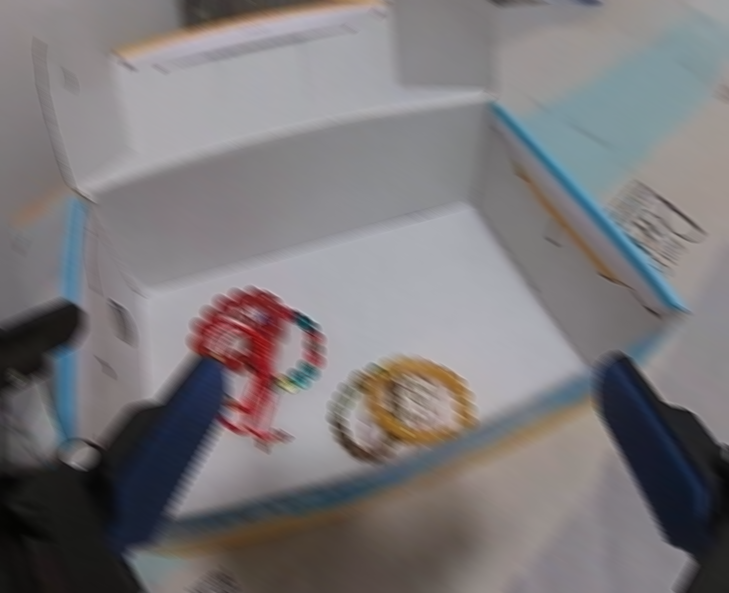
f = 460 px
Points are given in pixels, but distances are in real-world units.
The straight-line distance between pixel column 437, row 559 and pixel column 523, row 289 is 226mm.
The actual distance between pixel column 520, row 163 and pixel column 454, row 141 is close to 63mm.
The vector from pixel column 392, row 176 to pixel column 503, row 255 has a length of 120mm.
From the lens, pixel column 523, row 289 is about 368mm away.
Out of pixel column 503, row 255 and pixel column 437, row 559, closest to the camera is pixel column 437, row 559.
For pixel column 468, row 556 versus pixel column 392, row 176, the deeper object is pixel column 392, row 176.
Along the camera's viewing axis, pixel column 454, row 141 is 360mm out.
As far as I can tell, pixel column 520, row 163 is 325mm from the camera.
